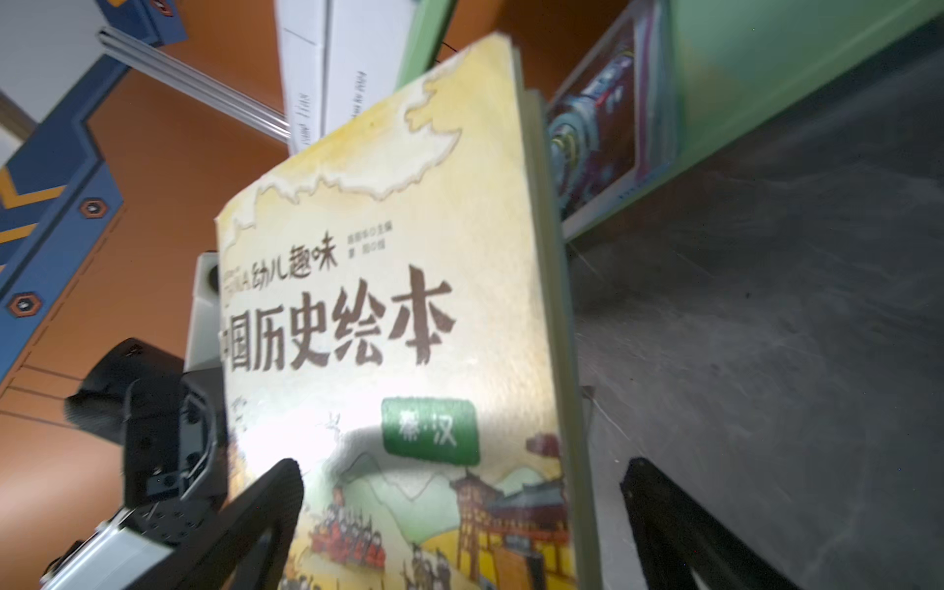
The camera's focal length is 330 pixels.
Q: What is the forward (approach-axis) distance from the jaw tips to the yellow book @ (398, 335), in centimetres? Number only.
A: 1.1
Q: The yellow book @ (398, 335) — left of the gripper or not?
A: yes
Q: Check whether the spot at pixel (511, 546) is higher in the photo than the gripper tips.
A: no
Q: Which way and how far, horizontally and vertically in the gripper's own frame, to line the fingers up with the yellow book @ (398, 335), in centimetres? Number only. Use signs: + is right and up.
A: [-1.8, 3.8]
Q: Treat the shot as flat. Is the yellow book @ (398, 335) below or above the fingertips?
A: above
